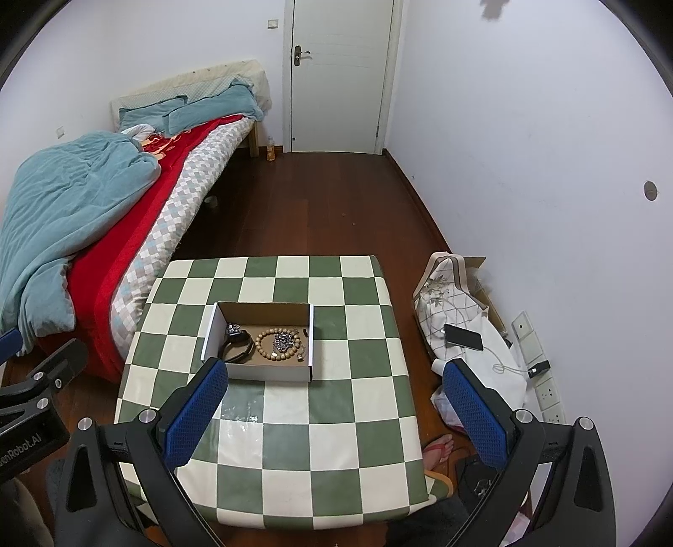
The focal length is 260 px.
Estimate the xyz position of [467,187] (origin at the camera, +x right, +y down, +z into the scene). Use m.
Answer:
(0.609, -0.454, 1.016)

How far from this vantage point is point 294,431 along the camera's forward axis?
360 mm

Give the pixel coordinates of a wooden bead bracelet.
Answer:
(263, 351)

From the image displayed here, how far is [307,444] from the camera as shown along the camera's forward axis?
34.8 cm

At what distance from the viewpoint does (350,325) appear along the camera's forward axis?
1.638 ft

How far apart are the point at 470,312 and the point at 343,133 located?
1922mm

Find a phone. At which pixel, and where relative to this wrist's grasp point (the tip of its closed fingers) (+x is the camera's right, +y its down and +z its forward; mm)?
[464, 337], offset (418, 129, 630)

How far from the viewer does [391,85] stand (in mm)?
1670

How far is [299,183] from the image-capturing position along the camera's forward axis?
5.702 feet

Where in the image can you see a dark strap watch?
[236, 347]

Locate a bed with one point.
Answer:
(105,211)

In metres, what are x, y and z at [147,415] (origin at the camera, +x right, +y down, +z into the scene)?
(-0.063, 0.043, 0.062)

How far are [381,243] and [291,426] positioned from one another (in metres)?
1.13

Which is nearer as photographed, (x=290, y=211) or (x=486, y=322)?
(x=486, y=322)

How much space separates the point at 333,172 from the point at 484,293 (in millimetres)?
1477

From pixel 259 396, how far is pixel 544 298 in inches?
32.57

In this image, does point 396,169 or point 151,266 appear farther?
point 396,169

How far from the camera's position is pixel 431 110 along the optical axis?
1199 mm

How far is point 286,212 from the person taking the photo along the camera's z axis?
148.6 centimetres

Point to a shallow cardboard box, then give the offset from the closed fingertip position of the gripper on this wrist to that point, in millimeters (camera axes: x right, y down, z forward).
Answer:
(261, 373), offset (-117, 101, 254)

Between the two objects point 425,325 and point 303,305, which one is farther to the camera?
point 425,325

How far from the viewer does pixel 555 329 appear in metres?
0.56
